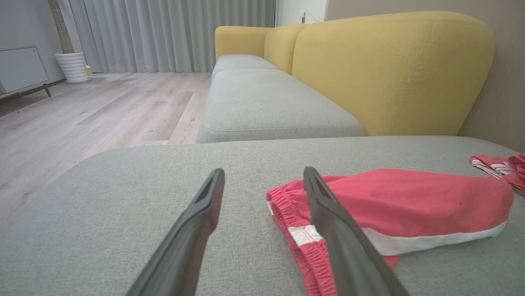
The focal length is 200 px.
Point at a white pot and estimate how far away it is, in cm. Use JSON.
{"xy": [71, 61], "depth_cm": 242.6}
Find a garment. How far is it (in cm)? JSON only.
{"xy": [418, 211], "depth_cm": 20.6}
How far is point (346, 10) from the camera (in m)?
1.358
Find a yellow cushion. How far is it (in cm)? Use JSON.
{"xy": [398, 65], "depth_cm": 58.3}
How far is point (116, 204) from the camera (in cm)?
27.0
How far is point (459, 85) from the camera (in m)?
0.565
